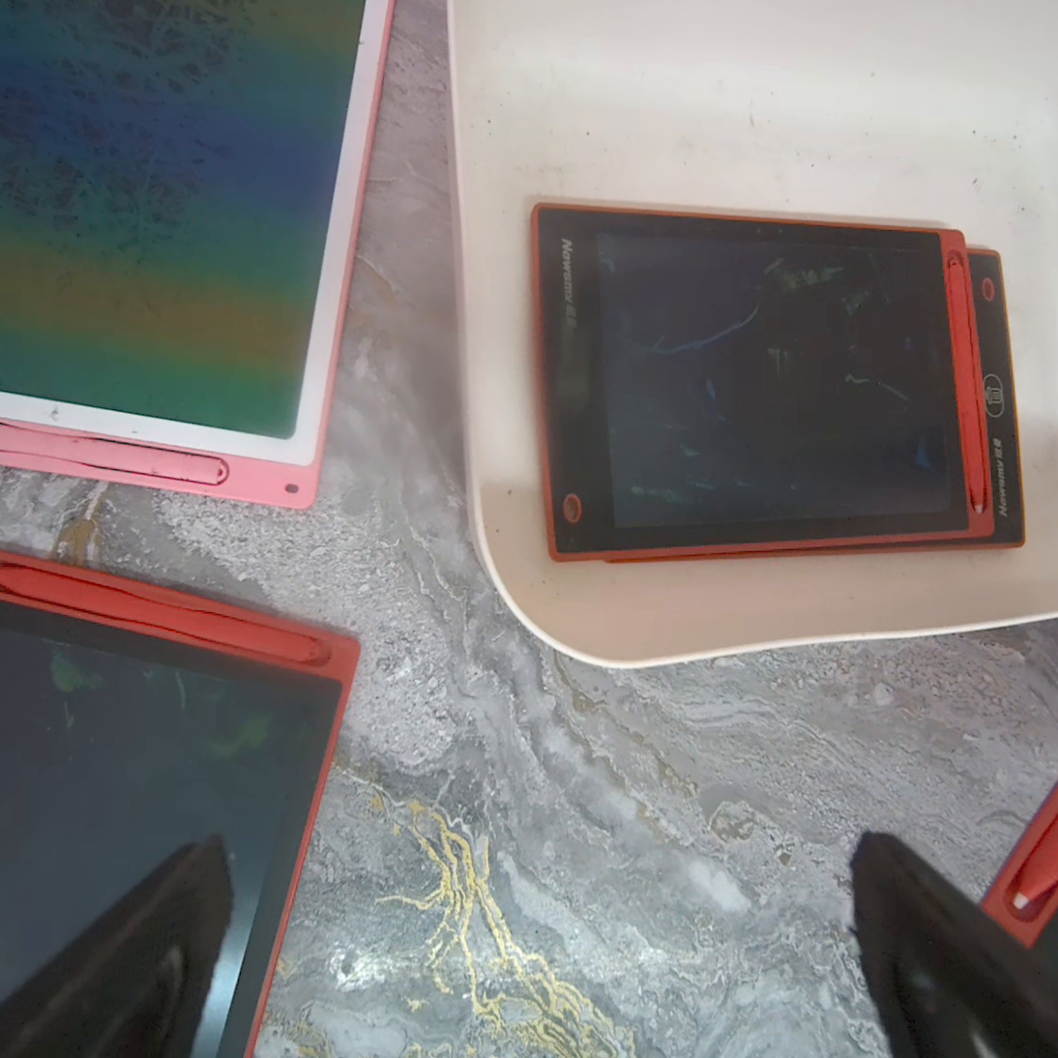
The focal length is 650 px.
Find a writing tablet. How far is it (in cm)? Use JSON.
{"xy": [763, 392], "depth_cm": 29.9}
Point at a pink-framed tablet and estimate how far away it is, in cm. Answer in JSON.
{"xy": [54, 286], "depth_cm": 24.1}
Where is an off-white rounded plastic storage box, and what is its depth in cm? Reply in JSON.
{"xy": [1021, 97], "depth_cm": 33.6}
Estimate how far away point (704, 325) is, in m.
0.295
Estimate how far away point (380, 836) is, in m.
0.254
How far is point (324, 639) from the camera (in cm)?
25.3
